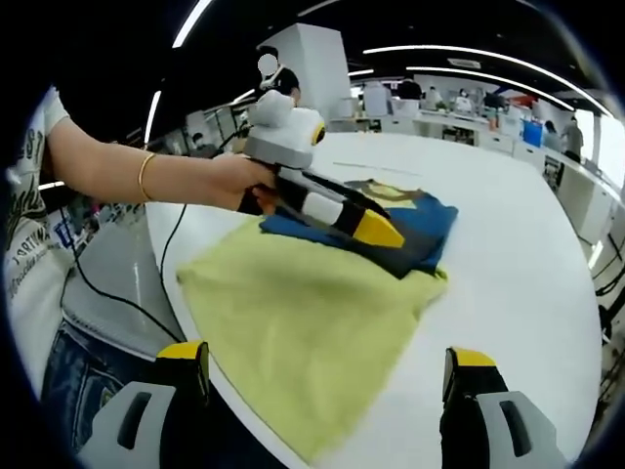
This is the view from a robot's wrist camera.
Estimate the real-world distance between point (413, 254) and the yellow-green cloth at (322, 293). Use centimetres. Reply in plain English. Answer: Roughly 12.6 centimetres in a straight line.
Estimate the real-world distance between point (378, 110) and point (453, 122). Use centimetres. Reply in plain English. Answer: Roughly 93.5 centimetres in a straight line.
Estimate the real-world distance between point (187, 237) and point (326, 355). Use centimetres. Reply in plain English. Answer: Roughly 42.4 centimetres in a straight line.
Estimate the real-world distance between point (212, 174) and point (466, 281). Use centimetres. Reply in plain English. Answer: Roughly 31.2 centimetres in a straight line.
